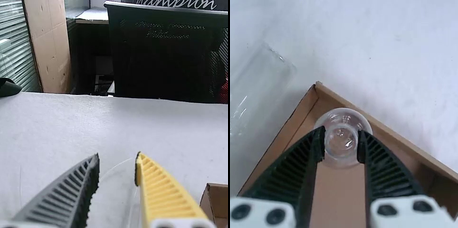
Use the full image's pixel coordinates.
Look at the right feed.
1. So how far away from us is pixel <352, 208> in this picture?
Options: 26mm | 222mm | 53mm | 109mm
222mm
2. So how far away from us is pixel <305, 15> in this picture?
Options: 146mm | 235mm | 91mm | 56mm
235mm
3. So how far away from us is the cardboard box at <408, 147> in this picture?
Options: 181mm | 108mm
181mm
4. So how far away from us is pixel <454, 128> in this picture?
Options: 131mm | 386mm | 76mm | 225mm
225mm
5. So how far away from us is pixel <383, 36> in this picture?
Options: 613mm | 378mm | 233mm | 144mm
233mm
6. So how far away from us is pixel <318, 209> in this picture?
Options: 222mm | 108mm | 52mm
222mm
